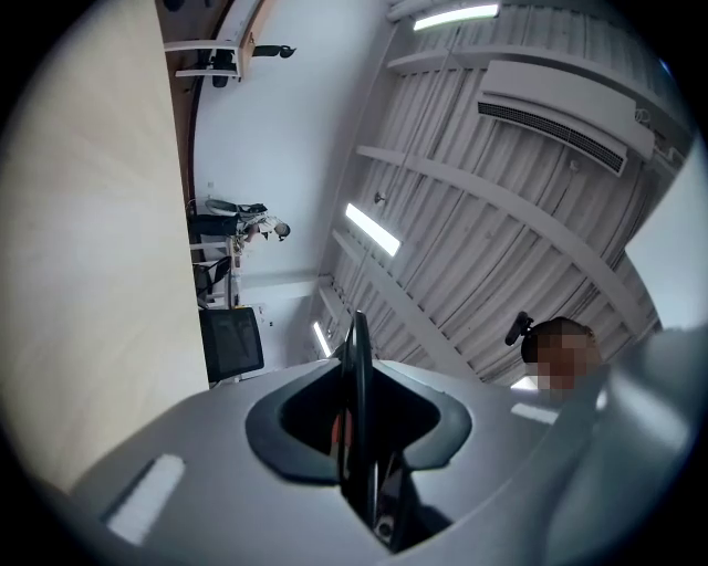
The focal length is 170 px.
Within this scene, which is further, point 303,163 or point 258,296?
point 258,296

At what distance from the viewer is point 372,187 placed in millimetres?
2927

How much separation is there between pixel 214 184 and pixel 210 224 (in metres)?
0.862

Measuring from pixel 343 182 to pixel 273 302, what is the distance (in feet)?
10.745

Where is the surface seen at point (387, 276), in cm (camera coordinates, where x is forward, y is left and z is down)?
(278.5, -57.5, -5.4)

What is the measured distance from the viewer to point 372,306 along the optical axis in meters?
3.324

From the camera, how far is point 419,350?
2.468 m

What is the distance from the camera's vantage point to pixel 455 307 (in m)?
1.943

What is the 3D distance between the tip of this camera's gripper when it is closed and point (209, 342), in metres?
1.295

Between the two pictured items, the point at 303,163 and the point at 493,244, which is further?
the point at 303,163

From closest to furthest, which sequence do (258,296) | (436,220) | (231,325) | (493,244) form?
(231,325)
(493,244)
(436,220)
(258,296)

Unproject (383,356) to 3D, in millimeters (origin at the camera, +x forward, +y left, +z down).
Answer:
(3189, -600, 1556)

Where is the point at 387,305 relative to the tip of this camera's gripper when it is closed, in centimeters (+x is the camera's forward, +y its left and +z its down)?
(285.3, -60.7, 41.0)

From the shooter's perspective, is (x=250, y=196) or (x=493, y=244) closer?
(x=493, y=244)

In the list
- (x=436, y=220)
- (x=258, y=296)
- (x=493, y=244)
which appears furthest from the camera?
(x=258, y=296)

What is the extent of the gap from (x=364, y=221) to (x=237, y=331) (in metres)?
1.954

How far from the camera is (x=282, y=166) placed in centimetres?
234.5

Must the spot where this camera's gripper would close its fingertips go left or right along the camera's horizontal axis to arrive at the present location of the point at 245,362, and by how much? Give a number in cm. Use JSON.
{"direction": "left", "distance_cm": 80.3}

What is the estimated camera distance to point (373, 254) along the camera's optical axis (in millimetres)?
3138

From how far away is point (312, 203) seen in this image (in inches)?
121.07

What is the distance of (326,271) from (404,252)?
2.434 meters

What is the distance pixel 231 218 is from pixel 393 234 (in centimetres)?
214.0

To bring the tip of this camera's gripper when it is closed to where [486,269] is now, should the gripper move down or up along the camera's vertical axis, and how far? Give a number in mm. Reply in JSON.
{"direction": "up", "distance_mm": 176}

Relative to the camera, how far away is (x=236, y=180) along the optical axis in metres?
2.113

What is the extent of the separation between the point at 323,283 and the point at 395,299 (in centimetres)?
247.6

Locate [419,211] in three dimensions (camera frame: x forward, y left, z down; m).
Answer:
(2.219, -0.952, -0.989)

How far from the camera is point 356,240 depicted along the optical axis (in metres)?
3.475
